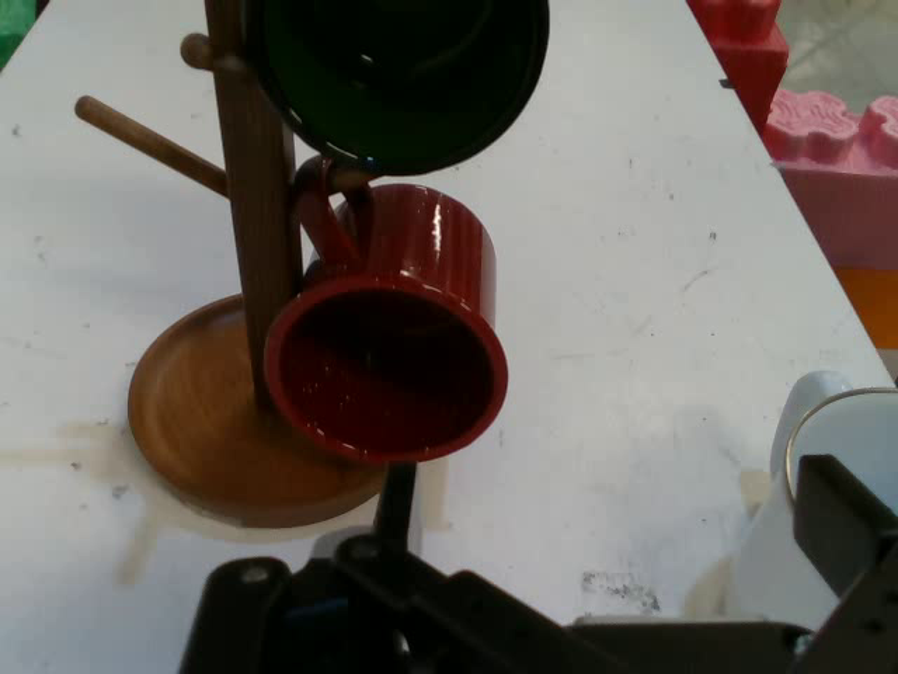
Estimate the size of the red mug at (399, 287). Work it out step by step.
Actual size ≈ 12.5 cm
Edge pixels: (369, 461), (418, 186)
Apparent size = √((418 - 369)² + (461 - 186)²) = 279 px
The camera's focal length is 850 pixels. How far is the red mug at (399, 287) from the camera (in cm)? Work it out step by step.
Distance = focal length × actual size / apparent size = 850 × 12.5 / 279 = 38.1 cm
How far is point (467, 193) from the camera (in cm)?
60.0
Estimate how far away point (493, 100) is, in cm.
28.3
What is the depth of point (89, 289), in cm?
50.4
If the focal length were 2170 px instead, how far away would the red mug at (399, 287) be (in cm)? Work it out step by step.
Distance = focal length × actual size / apparent size = 2170 × 12.5 / 279 = 97.2 cm
